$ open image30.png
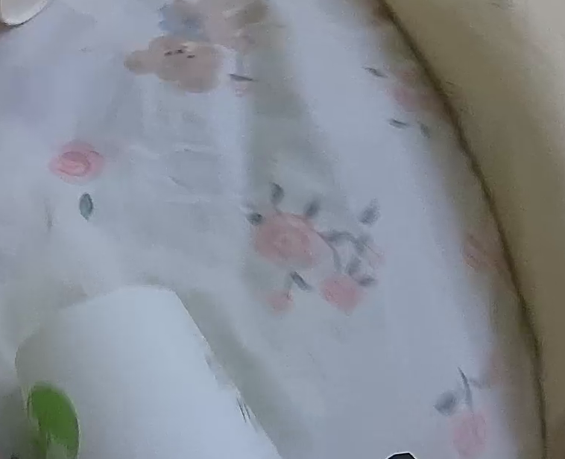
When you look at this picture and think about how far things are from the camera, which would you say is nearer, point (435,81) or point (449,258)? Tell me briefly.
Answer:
Looks like point (449,258).
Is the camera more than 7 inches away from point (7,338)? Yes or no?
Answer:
no
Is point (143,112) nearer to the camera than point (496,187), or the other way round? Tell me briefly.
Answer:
Looks like point (143,112).
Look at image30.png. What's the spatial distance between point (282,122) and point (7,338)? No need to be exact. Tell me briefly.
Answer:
Roughly 5 inches in a straight line.
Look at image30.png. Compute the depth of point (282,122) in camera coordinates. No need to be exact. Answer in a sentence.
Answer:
The depth is 8 inches.
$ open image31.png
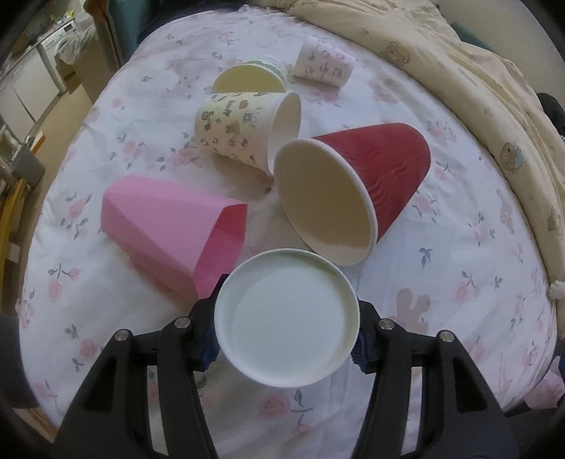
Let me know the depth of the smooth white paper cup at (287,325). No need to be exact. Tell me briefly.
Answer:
Somewhere near 3 inches.
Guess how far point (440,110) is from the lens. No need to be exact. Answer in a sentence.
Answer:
The camera is 10 inches from point (440,110).
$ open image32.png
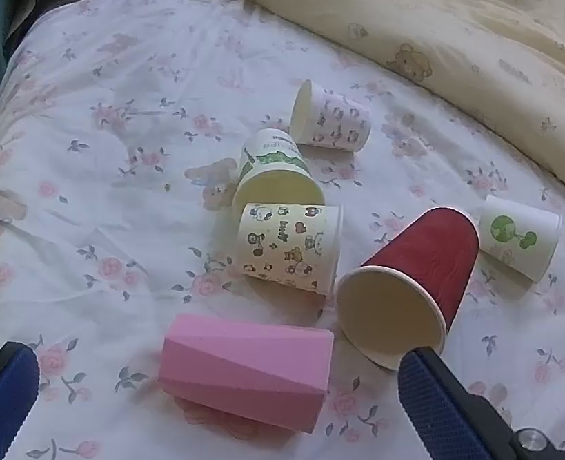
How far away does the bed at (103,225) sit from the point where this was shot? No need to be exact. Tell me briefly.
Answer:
13 inches from the camera.
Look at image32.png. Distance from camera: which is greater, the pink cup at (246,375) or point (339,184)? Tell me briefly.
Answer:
Point (339,184), I'd say.
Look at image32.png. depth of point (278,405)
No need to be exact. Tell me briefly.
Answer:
Somewhere near 9 inches.
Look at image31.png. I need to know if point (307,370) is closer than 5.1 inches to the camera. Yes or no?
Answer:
yes
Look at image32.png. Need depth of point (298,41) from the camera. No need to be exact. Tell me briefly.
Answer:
Depth: 24 inches.
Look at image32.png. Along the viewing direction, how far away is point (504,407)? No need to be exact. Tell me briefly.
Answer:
Somewhere near 11 inches.
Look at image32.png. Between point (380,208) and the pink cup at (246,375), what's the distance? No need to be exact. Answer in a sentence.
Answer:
My estimate is 9 inches.
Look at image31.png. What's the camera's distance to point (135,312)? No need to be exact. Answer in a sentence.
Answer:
The depth is 5 inches.
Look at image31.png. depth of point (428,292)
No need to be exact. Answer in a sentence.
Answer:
It's 6 inches away.
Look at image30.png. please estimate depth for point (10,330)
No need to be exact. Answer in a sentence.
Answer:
It's about 5 inches away.
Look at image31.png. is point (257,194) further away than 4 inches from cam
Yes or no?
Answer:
yes
